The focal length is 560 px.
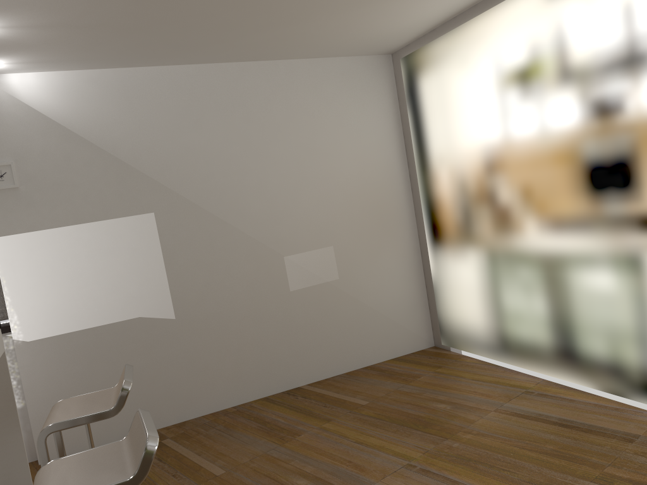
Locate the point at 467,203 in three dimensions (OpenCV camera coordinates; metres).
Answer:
(1.15, -0.31, 4.49)

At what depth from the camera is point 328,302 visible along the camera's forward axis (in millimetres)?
4890

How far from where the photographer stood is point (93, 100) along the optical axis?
4.12 meters

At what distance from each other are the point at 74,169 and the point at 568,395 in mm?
3786

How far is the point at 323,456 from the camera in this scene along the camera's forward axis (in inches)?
135

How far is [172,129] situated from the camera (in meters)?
4.35

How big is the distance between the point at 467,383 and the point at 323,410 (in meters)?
1.11

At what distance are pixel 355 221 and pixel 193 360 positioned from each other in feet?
5.95

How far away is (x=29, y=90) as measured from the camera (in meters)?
3.95

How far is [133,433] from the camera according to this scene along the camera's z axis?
83.4 inches

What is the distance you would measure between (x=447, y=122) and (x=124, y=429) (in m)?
3.47

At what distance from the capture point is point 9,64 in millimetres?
3715

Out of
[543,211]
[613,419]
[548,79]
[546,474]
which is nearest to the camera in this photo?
[546,474]

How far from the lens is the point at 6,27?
10.1 feet

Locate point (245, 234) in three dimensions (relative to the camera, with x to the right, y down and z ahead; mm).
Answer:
(-638, -65, 4584)

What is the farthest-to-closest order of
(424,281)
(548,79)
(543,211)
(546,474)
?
(424,281) > (543,211) > (548,79) > (546,474)

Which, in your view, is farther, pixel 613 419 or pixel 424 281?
pixel 424 281

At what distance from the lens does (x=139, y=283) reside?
4258 mm

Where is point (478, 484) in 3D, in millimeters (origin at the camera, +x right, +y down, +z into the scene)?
(785, 1224, 2837)

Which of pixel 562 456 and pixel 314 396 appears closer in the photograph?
pixel 562 456

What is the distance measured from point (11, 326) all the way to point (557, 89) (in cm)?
398

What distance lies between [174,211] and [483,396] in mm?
2668

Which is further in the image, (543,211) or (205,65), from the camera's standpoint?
(205,65)
